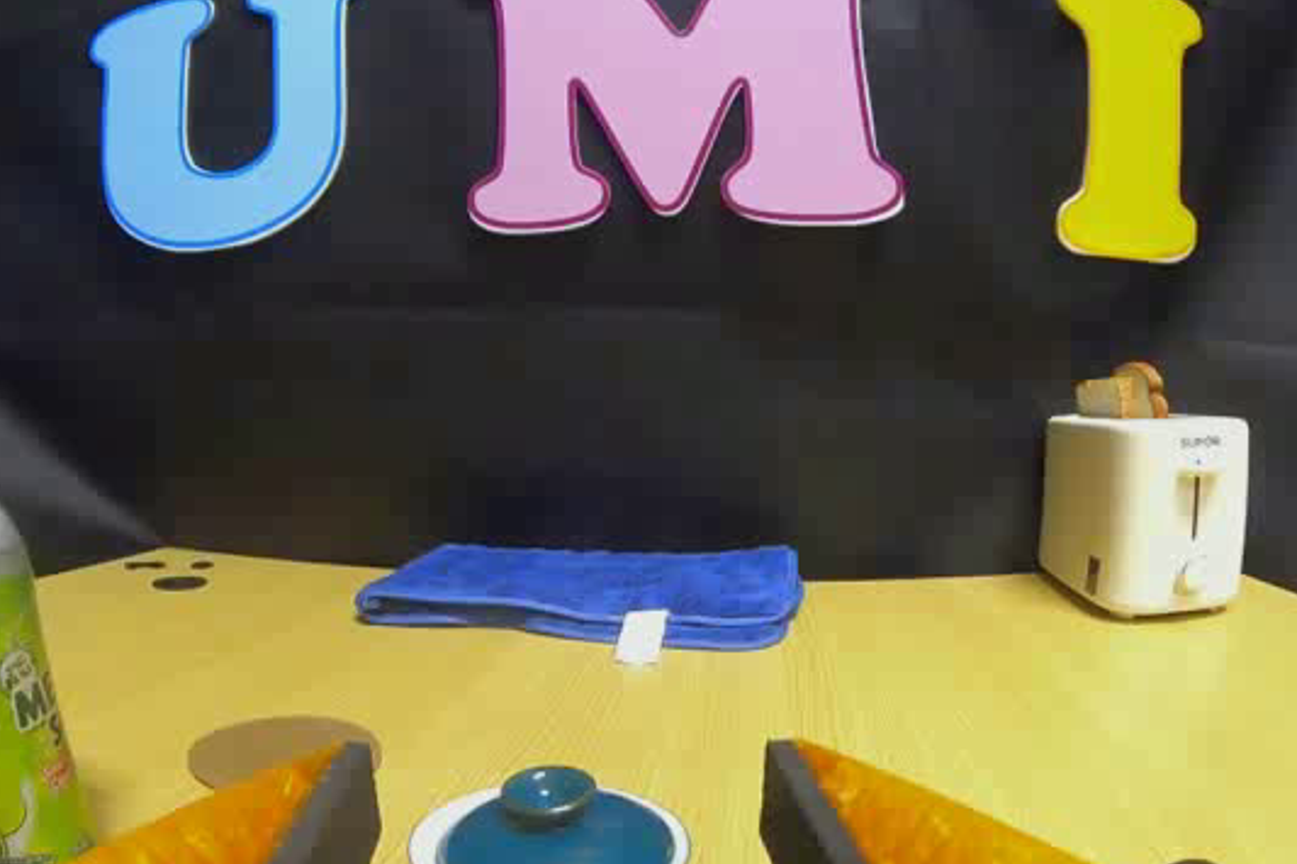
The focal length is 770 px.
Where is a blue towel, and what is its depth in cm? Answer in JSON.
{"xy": [473, 585], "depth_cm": 63.0}
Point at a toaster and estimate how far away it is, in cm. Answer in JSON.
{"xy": [1142, 475], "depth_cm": 44.7}
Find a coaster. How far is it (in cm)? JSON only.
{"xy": [244, 748], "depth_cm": 33.1}
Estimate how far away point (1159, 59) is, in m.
0.482
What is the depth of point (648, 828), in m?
0.195
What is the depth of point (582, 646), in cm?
53.3
